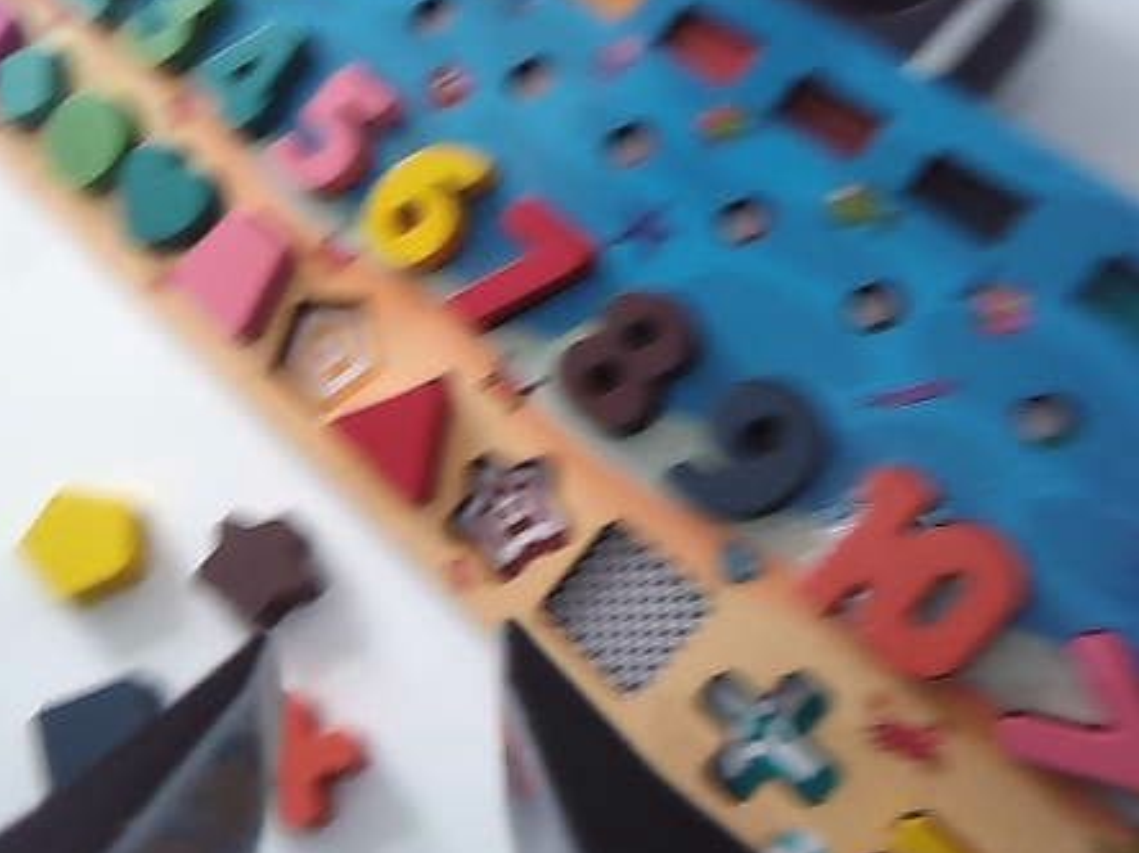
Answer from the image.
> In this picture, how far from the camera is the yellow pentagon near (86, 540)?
Estimated at 33.4 centimeters.
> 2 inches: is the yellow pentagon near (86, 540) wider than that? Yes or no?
No
